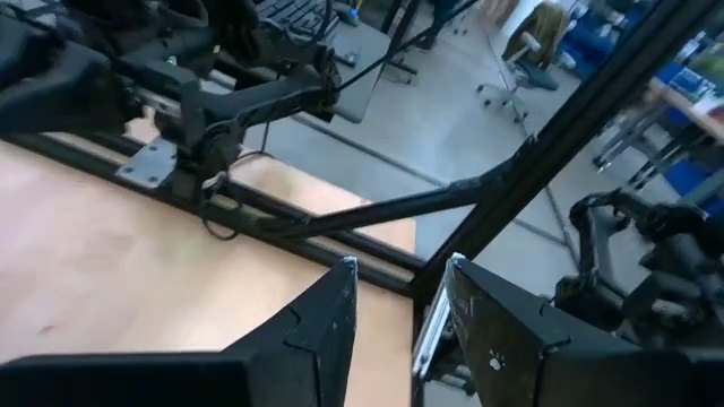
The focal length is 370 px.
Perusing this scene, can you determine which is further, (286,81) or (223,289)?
(286,81)

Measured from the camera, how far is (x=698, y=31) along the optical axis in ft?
0.897

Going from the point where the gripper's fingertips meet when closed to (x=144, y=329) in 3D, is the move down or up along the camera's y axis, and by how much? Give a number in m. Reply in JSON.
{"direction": "down", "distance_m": 0.109}

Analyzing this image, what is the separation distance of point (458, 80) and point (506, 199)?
13.584 feet

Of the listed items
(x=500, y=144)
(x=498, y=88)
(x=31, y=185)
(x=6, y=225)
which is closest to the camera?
(x=6, y=225)

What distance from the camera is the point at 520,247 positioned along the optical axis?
7.826 ft

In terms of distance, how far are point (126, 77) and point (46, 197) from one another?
283 millimetres

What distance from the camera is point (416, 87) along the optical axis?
3.598m

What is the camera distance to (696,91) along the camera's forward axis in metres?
3.481

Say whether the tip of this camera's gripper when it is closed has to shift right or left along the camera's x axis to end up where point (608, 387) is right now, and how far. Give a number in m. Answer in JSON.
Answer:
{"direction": "right", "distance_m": 0.020}

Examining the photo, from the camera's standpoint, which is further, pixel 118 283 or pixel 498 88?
pixel 498 88

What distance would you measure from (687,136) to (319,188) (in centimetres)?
445.1

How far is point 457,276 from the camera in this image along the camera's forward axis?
0.096 metres

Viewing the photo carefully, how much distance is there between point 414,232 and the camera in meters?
0.681

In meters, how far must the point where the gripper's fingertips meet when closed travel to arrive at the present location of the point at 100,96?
0.260

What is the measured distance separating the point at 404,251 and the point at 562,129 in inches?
12.58

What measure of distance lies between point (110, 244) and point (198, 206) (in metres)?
0.112

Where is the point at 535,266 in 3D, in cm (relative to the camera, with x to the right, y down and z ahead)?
(107.7, 37.1, 229.7)

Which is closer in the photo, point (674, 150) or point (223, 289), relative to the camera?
point (223, 289)

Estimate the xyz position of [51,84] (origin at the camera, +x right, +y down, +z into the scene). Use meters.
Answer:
(-0.197, -0.078, 0.228)

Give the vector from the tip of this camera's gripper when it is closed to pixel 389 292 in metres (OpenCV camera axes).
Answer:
(0.028, 0.110, 0.448)

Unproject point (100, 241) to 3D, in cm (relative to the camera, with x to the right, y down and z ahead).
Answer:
(-31.0, 4.0, 42.5)

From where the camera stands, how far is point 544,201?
9.906 ft

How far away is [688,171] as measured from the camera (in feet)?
11.925

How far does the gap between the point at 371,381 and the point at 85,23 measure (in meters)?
0.444

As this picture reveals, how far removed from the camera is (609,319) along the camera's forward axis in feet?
1.734

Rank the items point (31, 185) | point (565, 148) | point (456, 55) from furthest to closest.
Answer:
point (456, 55)
point (31, 185)
point (565, 148)
